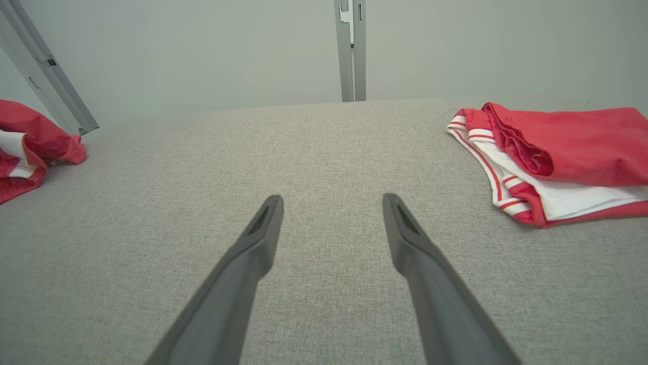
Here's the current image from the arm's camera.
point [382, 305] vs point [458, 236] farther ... point [458, 236]
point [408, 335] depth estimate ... 6.5 inches
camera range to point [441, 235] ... 8.3 inches
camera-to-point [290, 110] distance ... 18.6 inches
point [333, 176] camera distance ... 11.1 inches
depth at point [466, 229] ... 8.4 inches
